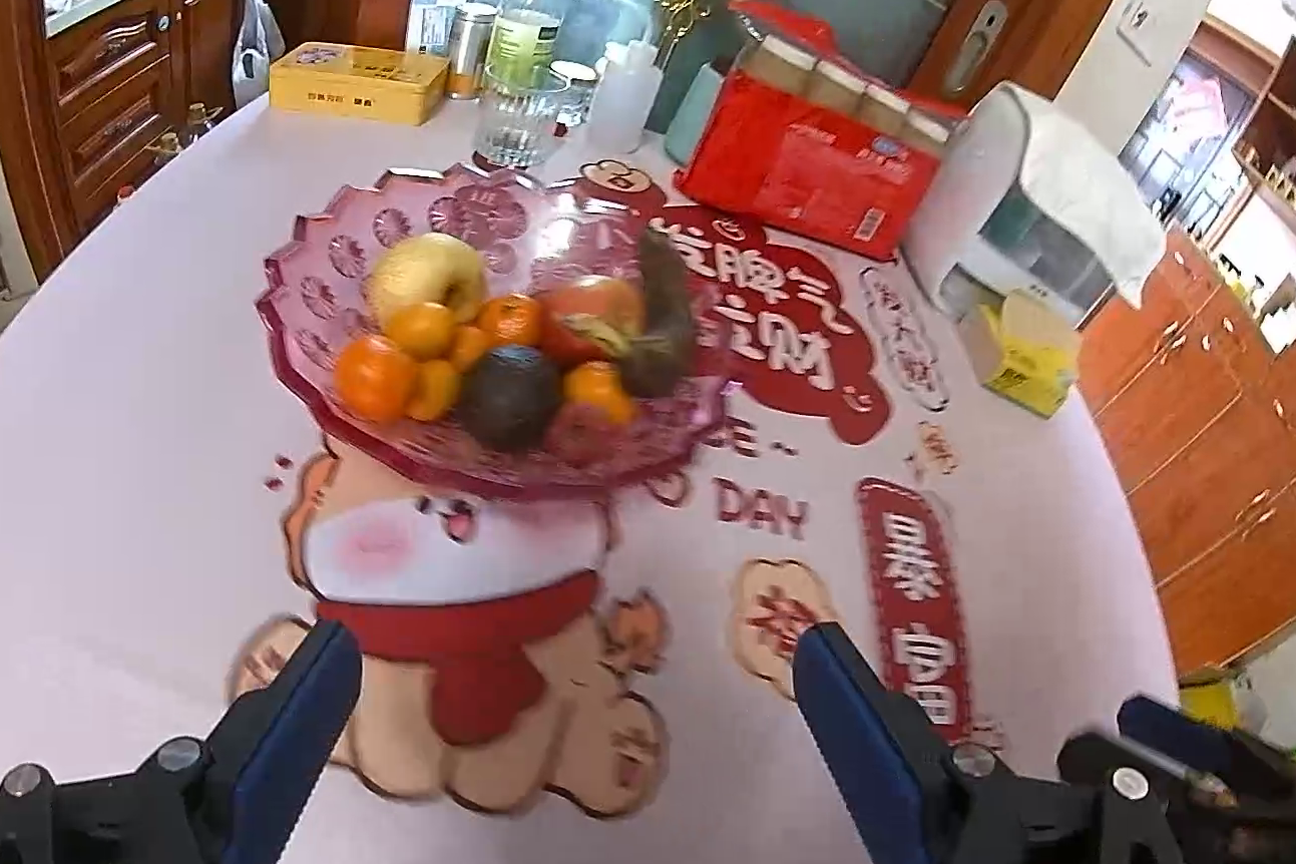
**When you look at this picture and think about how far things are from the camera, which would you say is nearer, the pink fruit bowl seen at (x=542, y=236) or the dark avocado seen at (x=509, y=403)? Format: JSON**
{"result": "dark avocado"}

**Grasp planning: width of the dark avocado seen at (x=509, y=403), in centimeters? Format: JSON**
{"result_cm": 4.8}

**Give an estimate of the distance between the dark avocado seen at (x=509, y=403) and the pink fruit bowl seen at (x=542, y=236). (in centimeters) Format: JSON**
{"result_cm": 18.1}

